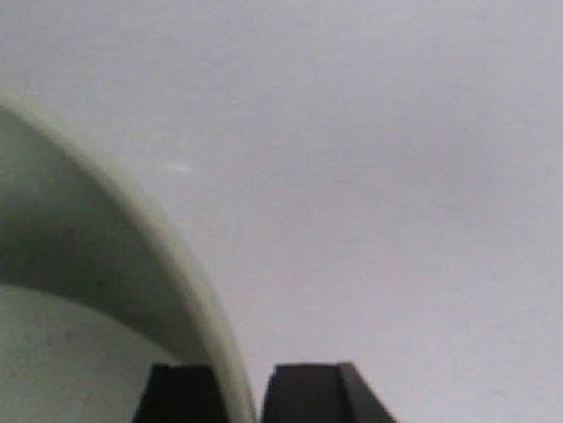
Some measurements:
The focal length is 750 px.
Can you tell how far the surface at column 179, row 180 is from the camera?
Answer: around 21.6 cm
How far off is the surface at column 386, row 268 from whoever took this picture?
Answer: around 21.5 cm
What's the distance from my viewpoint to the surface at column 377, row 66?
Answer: around 21.6 cm
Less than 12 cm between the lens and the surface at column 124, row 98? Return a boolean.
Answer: false
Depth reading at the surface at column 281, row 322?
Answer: around 21.5 cm
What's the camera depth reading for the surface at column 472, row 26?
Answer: around 21.6 cm
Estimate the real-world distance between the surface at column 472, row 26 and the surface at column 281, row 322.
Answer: around 9.9 cm
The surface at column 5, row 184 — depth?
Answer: around 14.5 cm
